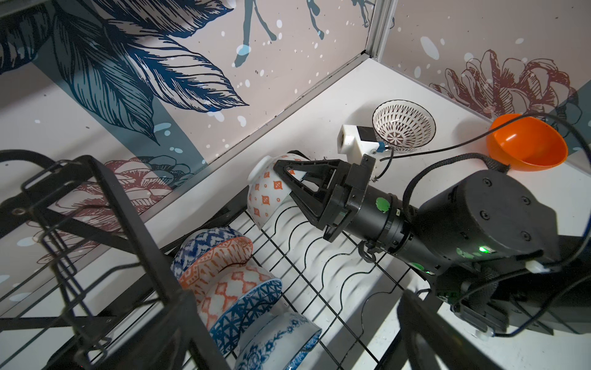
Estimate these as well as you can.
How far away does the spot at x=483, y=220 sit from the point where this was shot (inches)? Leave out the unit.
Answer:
5.4
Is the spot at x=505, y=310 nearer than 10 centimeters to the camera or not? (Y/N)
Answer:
N
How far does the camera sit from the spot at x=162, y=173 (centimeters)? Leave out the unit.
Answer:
41.0
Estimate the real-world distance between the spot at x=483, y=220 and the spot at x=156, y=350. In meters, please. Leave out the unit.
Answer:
0.187
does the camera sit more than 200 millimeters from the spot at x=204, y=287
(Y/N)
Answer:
Y
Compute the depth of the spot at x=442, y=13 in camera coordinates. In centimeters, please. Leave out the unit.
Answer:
46.9
